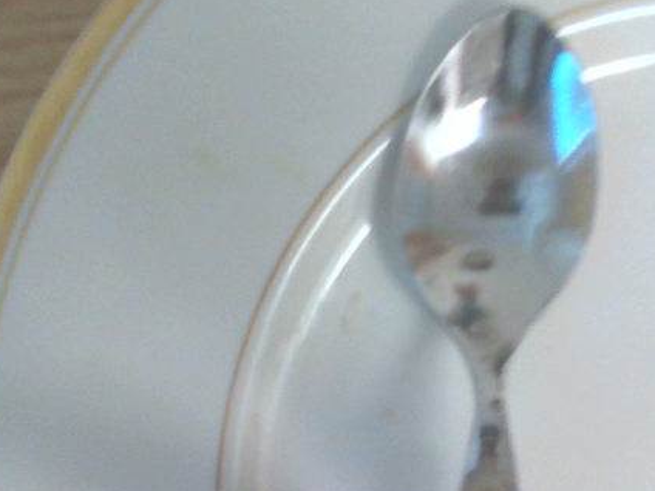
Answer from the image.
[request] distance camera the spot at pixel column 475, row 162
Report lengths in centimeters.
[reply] 16.0 centimeters
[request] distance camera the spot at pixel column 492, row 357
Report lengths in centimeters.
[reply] 16.4 centimeters
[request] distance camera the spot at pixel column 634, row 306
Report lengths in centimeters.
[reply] 17.4 centimeters
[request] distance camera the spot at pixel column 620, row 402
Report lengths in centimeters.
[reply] 17.4 centimeters
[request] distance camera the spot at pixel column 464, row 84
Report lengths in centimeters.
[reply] 16.0 centimeters
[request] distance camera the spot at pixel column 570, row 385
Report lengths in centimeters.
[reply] 17.4 centimeters
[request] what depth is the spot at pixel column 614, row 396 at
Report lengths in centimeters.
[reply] 17.4 centimeters
